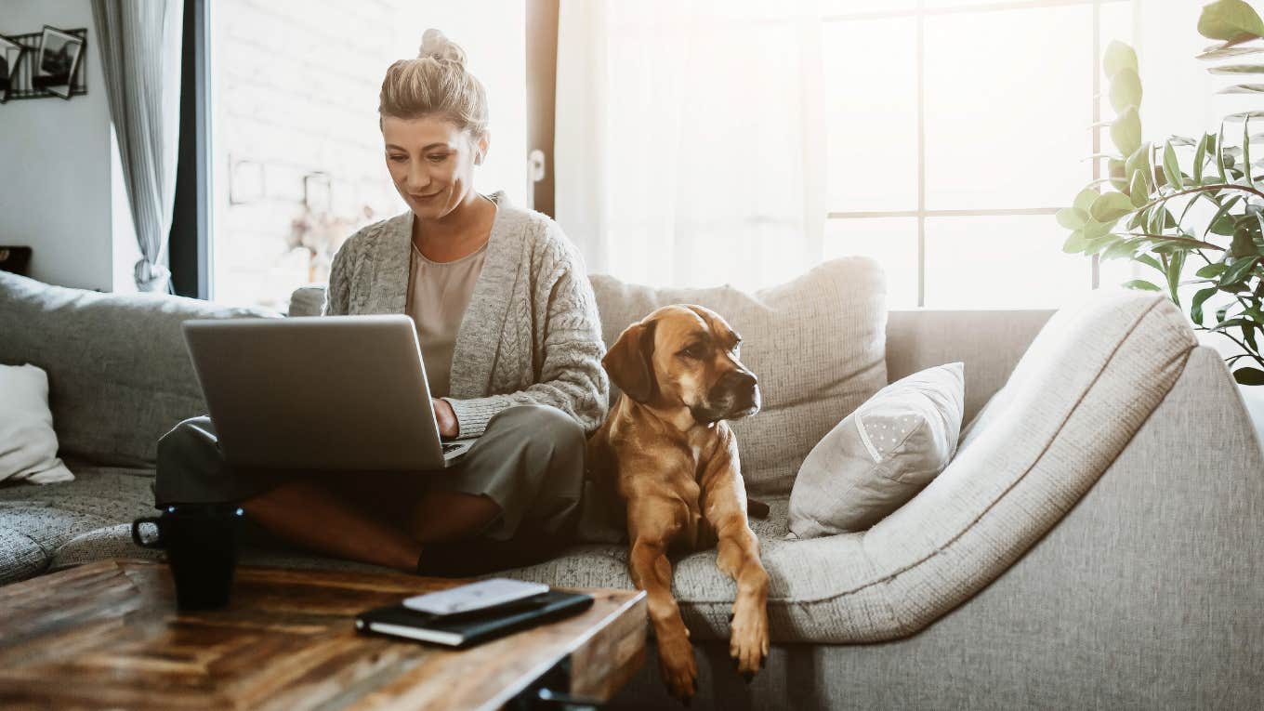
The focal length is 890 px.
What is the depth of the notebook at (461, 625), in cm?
87.7
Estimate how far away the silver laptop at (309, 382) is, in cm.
121.9
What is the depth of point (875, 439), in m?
1.46
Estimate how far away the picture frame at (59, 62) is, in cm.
312.1
